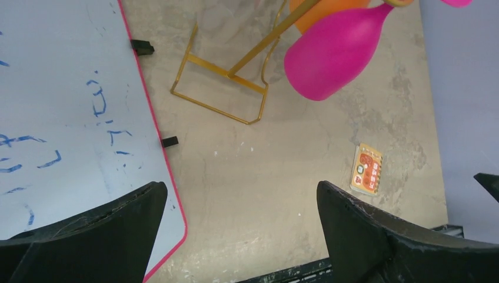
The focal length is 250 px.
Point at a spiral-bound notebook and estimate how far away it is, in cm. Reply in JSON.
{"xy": [368, 161], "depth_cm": 60.0}
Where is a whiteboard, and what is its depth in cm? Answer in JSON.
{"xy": [82, 152], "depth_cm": 24.6}
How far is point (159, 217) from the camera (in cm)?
14.0
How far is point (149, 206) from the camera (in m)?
0.125
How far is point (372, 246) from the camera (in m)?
0.080
